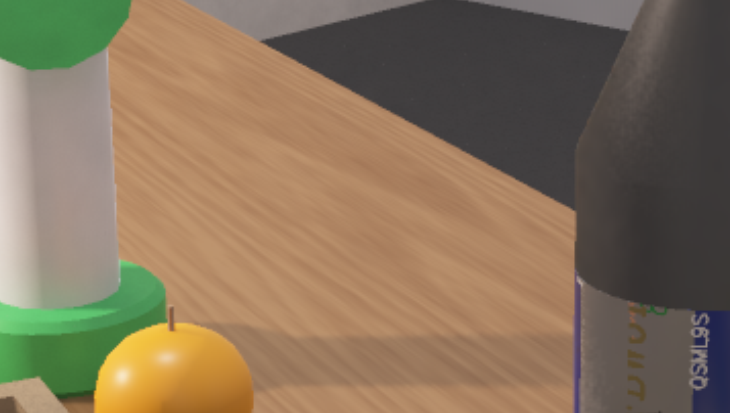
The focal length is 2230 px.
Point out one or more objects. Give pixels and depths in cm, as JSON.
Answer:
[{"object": "bottle", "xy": [702, 279], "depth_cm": 62.1}]

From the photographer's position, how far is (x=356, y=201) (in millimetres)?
1222

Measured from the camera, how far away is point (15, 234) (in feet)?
3.16

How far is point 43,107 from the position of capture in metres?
0.94

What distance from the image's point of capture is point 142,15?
65.47 inches

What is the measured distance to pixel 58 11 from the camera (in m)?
0.92

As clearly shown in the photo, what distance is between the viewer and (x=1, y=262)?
972 mm

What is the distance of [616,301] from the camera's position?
63.6cm

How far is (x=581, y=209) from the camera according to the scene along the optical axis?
646 mm
